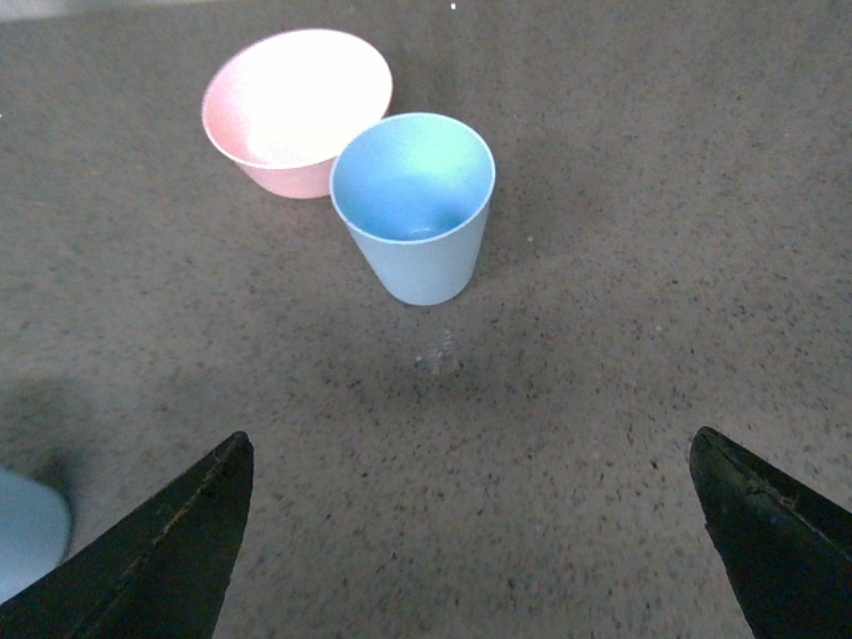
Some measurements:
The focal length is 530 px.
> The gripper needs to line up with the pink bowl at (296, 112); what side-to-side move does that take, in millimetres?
102 mm left, roughly.
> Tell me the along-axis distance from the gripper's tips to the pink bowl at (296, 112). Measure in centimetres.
The pink bowl at (296, 112) is 33 cm ahead.
